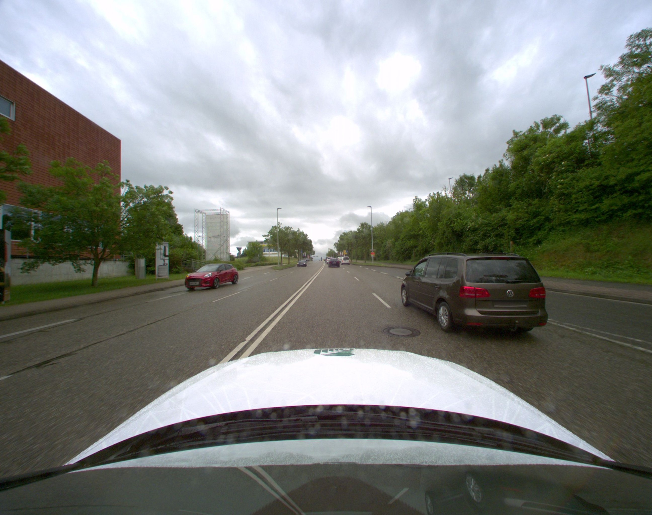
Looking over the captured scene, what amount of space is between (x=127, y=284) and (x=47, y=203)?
6551 millimetres

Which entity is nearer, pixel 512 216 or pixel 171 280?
pixel 512 216

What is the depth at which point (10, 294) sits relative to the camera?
419 inches

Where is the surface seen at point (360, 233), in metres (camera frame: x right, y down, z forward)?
(5.64, -4.19, 45.66)

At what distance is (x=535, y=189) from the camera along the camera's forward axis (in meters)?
19.6

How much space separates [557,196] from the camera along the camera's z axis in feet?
50.9

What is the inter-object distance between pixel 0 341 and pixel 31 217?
1120cm

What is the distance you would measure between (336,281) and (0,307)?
1448 centimetres

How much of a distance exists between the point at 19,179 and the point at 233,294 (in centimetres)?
855

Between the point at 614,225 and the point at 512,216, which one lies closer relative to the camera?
the point at 614,225

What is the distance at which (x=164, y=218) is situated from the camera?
15.9 meters

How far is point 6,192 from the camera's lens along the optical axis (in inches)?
377

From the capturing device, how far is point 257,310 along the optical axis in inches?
285

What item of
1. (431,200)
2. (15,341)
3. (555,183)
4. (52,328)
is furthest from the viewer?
(431,200)

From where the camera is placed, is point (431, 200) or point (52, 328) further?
point (431, 200)

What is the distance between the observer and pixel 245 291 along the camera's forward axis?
12.3m

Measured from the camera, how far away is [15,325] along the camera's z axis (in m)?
7.18

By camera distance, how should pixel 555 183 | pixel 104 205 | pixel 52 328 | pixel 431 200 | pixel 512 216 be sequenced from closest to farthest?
pixel 52 328 → pixel 104 205 → pixel 555 183 → pixel 512 216 → pixel 431 200

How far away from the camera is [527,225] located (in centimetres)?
1685

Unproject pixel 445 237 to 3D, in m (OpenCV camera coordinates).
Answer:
(11.41, -1.88, 24.31)

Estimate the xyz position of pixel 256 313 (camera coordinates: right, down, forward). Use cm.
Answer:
(-210, 162, 691)

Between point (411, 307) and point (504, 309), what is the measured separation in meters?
3.33

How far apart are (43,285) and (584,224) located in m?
33.5
